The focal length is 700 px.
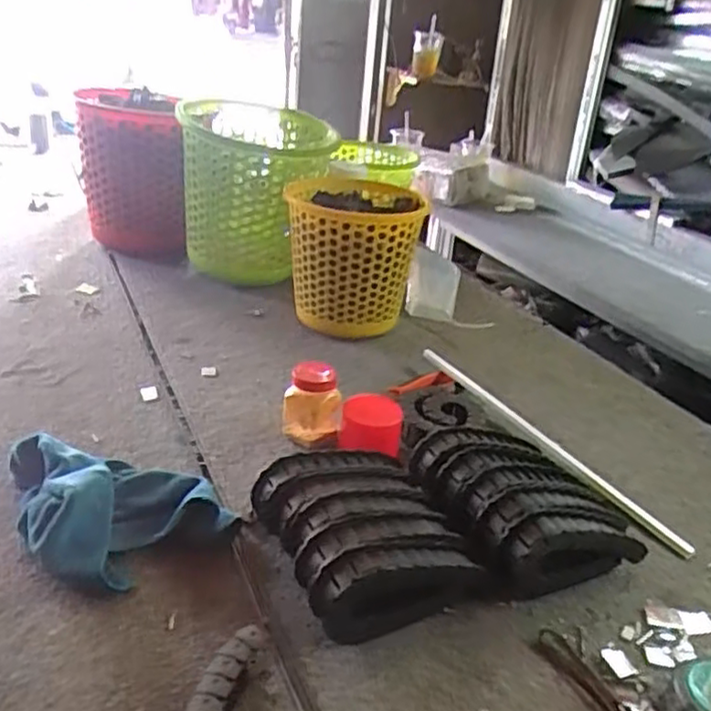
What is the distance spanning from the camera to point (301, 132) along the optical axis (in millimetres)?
1140

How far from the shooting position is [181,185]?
106.0 cm

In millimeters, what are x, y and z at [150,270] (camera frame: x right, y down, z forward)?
(-351, -145, 1207)

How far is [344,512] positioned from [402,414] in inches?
7.69

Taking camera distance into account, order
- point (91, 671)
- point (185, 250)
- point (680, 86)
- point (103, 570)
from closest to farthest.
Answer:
point (91, 671)
point (103, 570)
point (185, 250)
point (680, 86)

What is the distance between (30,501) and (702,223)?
5.648 ft

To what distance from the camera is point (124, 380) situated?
84.4cm

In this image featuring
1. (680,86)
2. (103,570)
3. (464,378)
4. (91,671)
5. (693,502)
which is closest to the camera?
(91,671)

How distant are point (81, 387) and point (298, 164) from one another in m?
0.427

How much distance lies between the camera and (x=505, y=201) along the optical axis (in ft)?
6.809

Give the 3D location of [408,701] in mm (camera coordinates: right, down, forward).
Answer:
(36, 238, 486)

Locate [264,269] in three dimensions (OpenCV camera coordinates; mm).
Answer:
(-142, -135, 1098)

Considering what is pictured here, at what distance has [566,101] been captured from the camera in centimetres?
194.8

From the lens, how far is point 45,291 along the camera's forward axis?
107.5 cm

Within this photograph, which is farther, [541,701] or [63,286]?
[63,286]

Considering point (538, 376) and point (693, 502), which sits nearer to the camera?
point (693, 502)

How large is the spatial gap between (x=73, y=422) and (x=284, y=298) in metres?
0.394

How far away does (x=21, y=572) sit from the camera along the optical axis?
563mm

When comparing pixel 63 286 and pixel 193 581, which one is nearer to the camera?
pixel 193 581

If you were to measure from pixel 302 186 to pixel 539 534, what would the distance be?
0.592m

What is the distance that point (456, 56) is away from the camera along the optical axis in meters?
2.392

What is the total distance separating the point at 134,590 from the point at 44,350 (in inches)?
18.20

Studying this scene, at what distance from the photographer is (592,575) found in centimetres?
60.6
